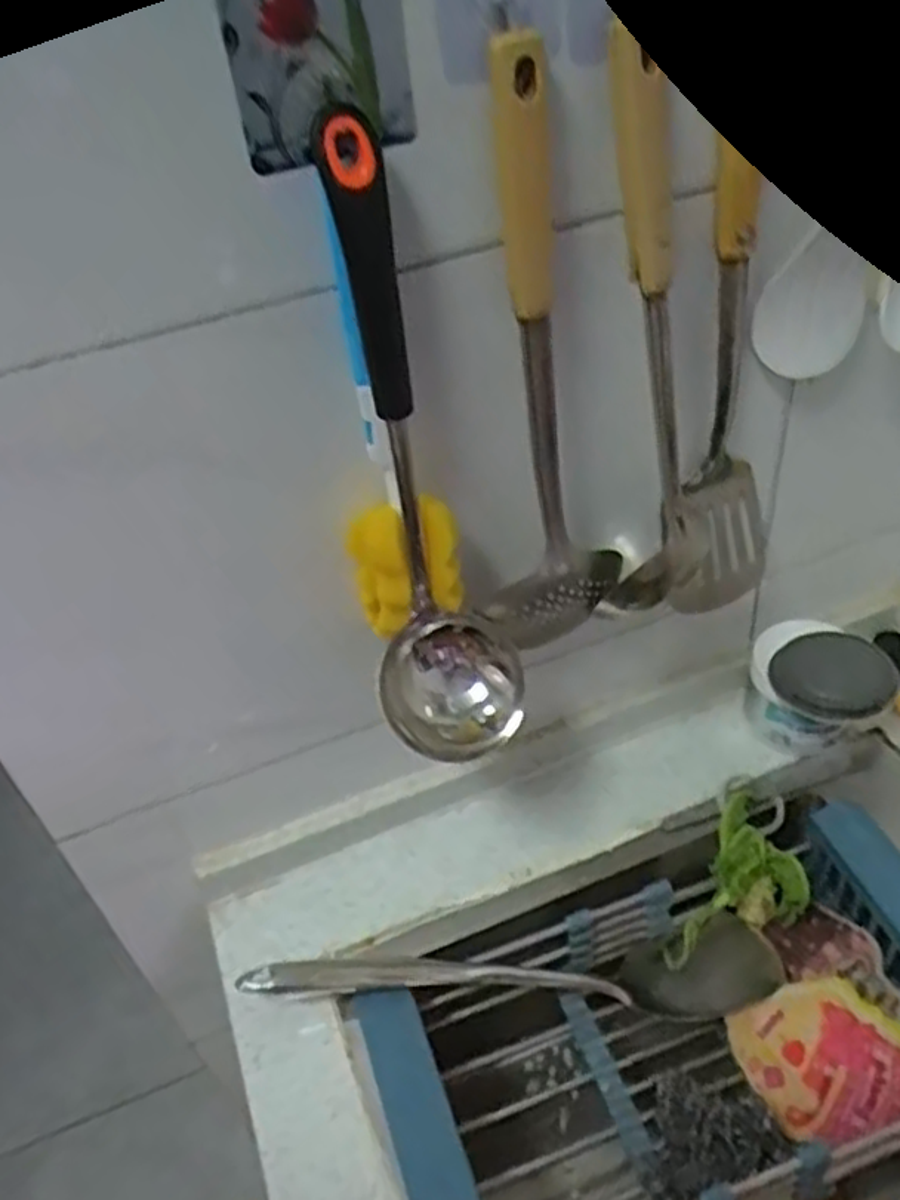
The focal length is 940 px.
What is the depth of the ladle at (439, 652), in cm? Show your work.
Opposite edges: (315, 127), (488, 754)
True size ≈ 32.2 cm
Size in the image = √((488 − 315)² + (754 − 127)²) = 650 px
Depth = focal length × true size ÷ size in the image = 940 × 32.2 ÷ 650 = 46.6 cm
